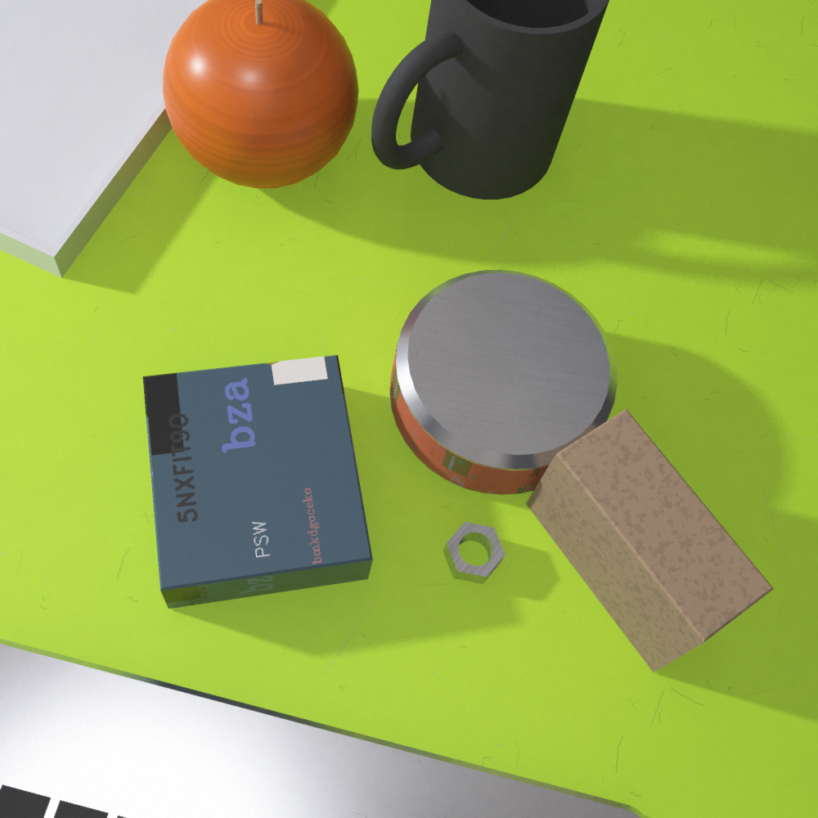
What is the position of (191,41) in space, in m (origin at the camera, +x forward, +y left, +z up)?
(0.394, 0.083, 0.141)

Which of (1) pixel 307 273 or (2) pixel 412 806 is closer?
(2) pixel 412 806

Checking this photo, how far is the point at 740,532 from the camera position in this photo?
1.322 ft

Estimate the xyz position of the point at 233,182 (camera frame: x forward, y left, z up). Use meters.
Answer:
(0.424, 0.073, 0.094)

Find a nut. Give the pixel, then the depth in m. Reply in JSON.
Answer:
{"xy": [481, 537], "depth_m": 0.385}

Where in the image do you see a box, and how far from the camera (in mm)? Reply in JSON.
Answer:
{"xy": [253, 481], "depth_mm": 363}

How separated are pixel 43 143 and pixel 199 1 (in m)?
0.107

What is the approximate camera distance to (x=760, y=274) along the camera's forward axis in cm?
45.7

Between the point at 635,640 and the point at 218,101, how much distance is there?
0.254 meters

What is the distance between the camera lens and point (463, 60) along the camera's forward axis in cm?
39.1

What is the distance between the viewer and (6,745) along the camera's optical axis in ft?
1.088

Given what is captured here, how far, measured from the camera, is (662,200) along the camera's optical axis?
1.537 feet

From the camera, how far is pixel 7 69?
1.501 feet

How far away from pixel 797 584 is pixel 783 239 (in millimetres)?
162

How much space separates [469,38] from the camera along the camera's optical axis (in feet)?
1.248

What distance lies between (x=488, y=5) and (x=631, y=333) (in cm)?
15.3

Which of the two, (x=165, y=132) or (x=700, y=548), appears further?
(x=165, y=132)

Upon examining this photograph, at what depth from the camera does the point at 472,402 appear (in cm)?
37.6

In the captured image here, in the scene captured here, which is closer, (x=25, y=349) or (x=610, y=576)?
(x=610, y=576)
